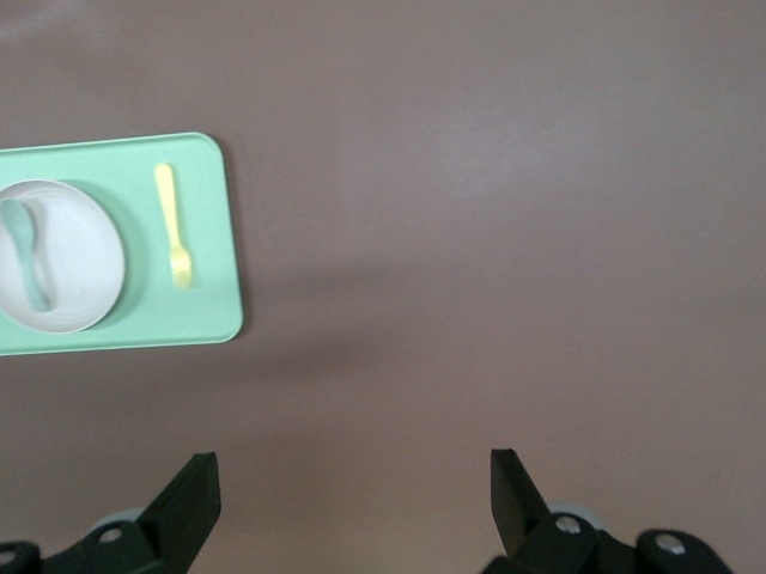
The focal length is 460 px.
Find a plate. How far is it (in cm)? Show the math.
Location: (80, 257)
Endpoints: (62, 182), (62, 333)
Apparent span = 333 - 182 = 151 px
Physical span ~ 19.7 cm
Depth = focal length * physical span / apparent span = 460 * 19.7 / 151 = 60.0 cm
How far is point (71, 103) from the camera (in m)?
0.57
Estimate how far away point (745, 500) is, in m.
0.61
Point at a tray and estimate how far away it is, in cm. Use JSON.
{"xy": [152, 313], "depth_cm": 61.1}
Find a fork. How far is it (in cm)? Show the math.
Location: (163, 172)
Endpoints: (163, 162), (185, 289)
Apparent span = sqrt((185 - 163)**2 + (289 - 162)**2) = 129 px
Physical span ~ 16.1 cm
Depth = focal length * physical span / apparent span = 460 * 16.1 / 129 = 57.4 cm
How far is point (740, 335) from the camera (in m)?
0.57
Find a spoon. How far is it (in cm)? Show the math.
Location: (19, 224)
Endpoints: (10, 198), (48, 310)
Apparent span = sqrt((48 - 10)**2 + (310 - 198)**2) = 118 px
Physical span ~ 14.8 cm
Depth = focal length * physical span / apparent span = 460 * 14.8 / 118 = 57.7 cm
